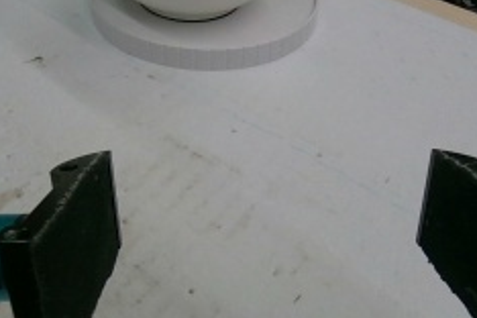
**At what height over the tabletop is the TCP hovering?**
about 76 mm

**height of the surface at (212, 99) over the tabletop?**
about 0 mm

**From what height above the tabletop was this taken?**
about 167 mm

